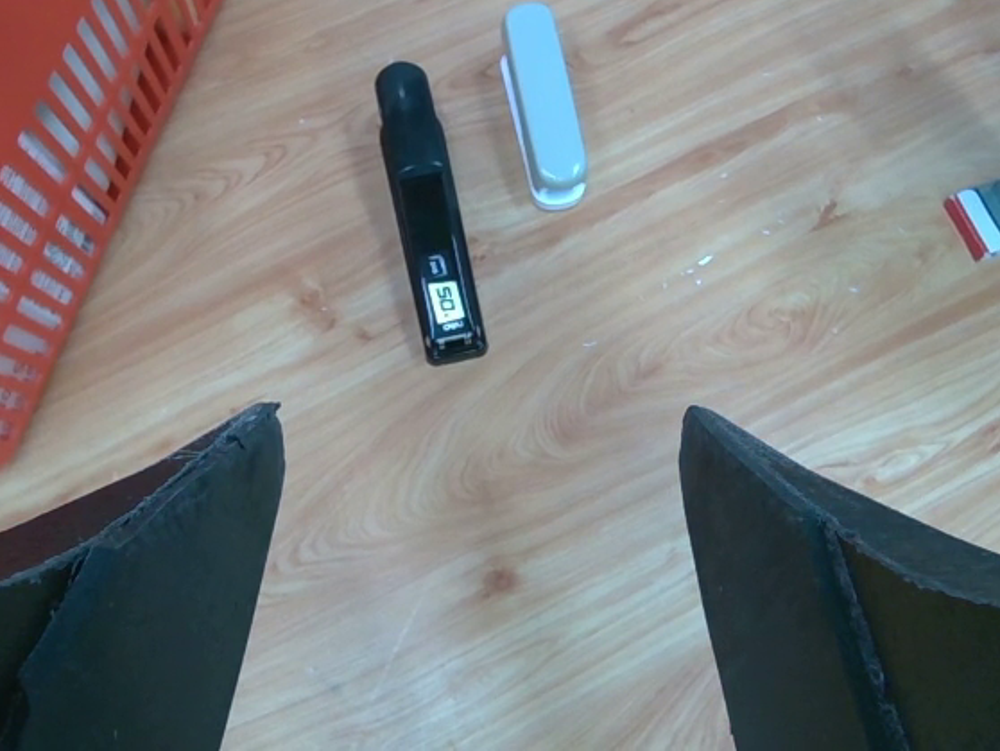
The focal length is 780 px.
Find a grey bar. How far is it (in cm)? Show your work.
Pixel: (543, 103)
Endpoints: (519, 3), (566, 208)
Size in pixels = sqrt((566 - 519)**2 + (208 - 3)**2) = 210 px
Real size ~ 11.1 cm
Depth = focal length * real size / size in pixels = 780 * 11.1 / 210 = 41.2 cm
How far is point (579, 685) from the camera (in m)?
0.348
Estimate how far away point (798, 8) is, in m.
0.470
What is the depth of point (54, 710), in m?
0.070
